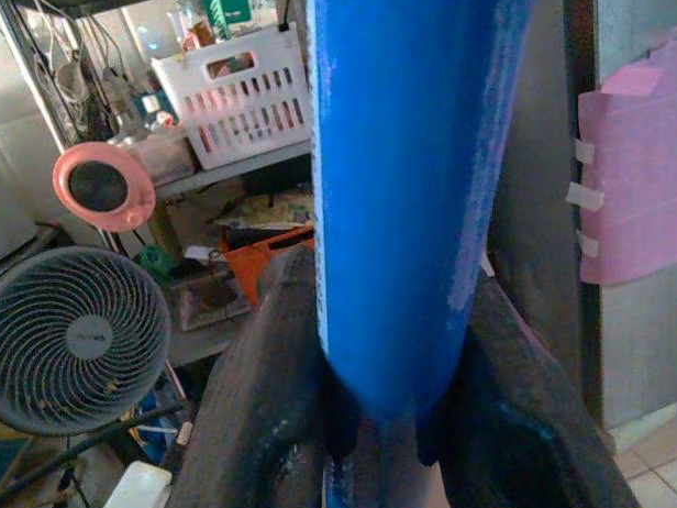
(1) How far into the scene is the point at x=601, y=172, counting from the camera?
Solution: 68.2 cm, roughly.
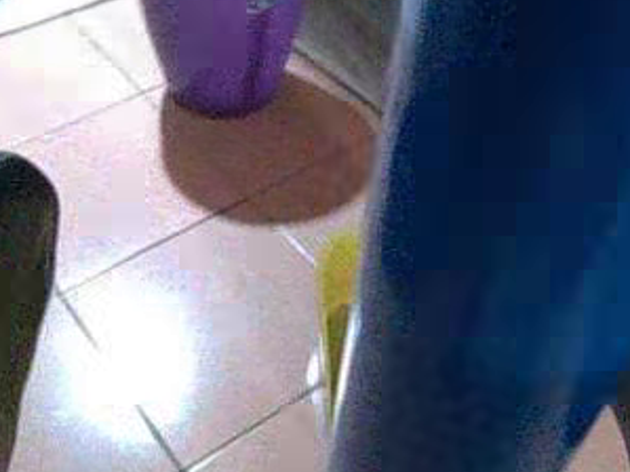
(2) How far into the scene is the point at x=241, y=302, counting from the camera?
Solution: 102.6 cm, roughly.
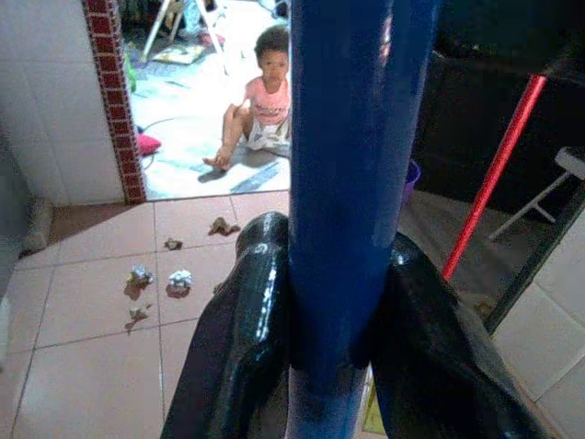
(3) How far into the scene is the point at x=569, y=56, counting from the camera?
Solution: 6.1 cm, roughly.
